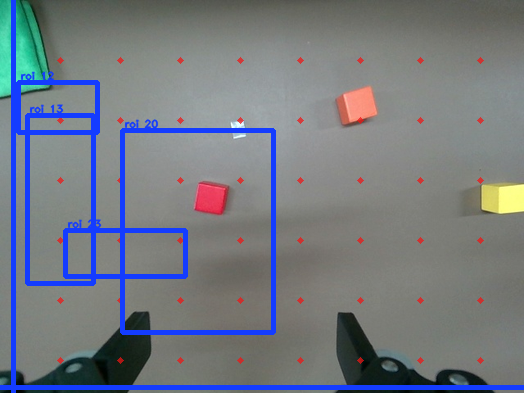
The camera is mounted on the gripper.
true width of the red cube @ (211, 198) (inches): 2.1
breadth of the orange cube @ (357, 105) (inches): 2.5
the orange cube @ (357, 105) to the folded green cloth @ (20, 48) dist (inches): 22.6
